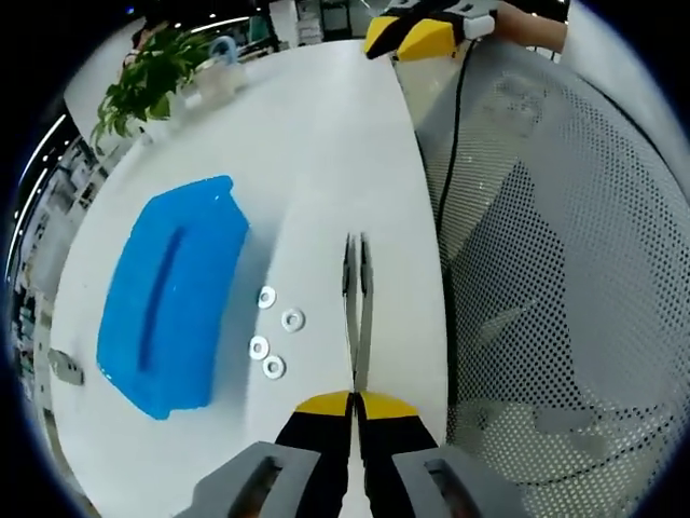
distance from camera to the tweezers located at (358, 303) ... 147 mm
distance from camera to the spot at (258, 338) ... 141 mm
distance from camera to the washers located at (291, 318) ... 146 mm
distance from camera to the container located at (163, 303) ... 155 mm
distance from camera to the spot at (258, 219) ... 183 mm
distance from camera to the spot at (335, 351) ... 136 mm
